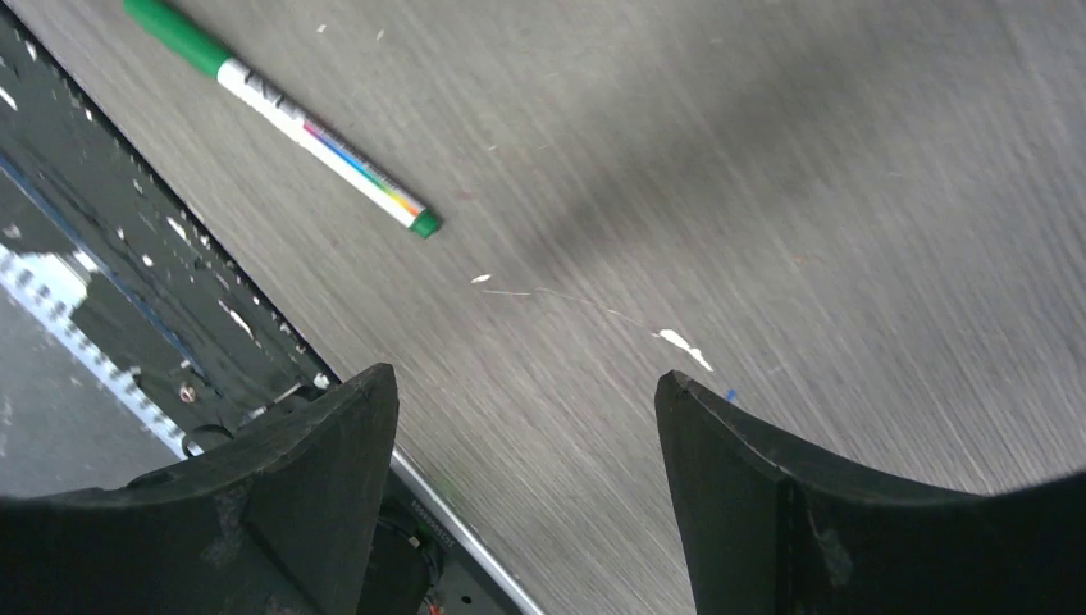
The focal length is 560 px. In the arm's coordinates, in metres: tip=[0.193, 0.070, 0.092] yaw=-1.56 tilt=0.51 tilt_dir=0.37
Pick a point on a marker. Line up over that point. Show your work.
Marker: at (296, 118)
Going straight down, the gripper lands at: (568, 280)
Offset right in the picture ≈ -0.105 m
Offset up in the picture ≈ 0.062 m
Picture right, in the arm's axes = (cos(yaw), sin(yaw)) = (cos(-1.56), sin(-1.56)) = (0.011, -1.000)
Picture up, in the arm's axes = (-sin(yaw), cos(yaw)) = (1.000, 0.011)
Move = offset right * picture right + offset up * picture up = -0.105 * (0.011, -1.000) + 0.062 * (1.000, 0.011) = (0.061, 0.106) m
Target = tip + move = (0.193, 0.070) + (0.061, 0.106) = (0.254, 0.176) m
Length of the move = sqrt(0.061^2 + 0.106^2) = 0.122 m
Lined up already (within 0.02 m)? 0.122 >= 0.02, so no
